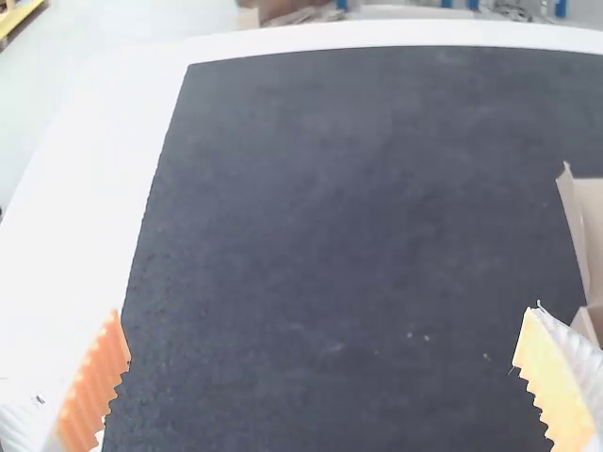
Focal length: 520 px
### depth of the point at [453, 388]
17 in from the camera.

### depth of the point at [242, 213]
24 in from the camera.

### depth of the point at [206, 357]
18 in from the camera.

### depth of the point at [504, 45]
36 in from the camera.

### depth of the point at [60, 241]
23 in from the camera.

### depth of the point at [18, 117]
93 in from the camera.

